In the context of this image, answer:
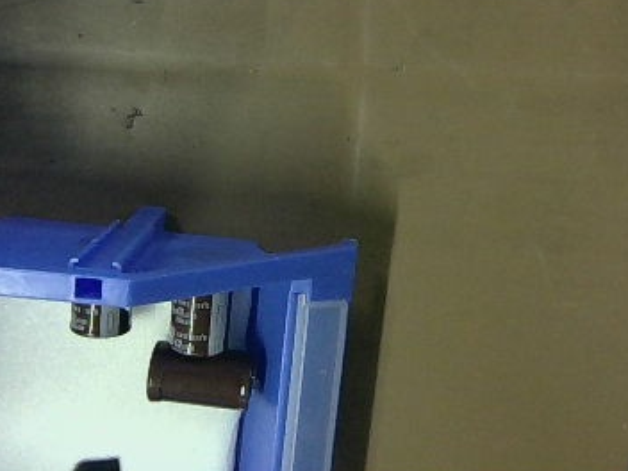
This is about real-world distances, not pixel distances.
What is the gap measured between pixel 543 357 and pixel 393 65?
0.602ft

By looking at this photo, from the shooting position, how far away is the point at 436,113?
0.431 m

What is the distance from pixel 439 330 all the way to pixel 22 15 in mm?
279

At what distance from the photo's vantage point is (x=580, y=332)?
46.3 cm

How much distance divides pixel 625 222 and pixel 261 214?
0.645ft

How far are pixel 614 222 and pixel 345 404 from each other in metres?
0.178

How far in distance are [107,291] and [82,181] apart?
0.136 meters

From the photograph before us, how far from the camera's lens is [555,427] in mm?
477

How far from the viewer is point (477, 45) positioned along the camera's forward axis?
42.3 centimetres

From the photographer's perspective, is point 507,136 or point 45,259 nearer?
point 45,259

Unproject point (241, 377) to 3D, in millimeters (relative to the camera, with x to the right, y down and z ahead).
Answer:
(-36, 70, 415)

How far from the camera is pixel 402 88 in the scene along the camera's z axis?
16.85 inches

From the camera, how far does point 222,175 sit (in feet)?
1.439

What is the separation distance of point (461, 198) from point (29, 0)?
248 millimetres

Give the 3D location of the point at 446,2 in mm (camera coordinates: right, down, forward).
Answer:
(68, -120, 417)

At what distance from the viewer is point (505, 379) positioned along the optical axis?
0.469m

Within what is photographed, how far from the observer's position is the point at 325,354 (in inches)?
15.56

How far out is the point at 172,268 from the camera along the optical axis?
338 mm

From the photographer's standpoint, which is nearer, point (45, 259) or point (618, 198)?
point (45, 259)

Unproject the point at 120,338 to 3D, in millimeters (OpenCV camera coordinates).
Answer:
(-102, 54, 439)

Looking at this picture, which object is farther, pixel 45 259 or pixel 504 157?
pixel 504 157
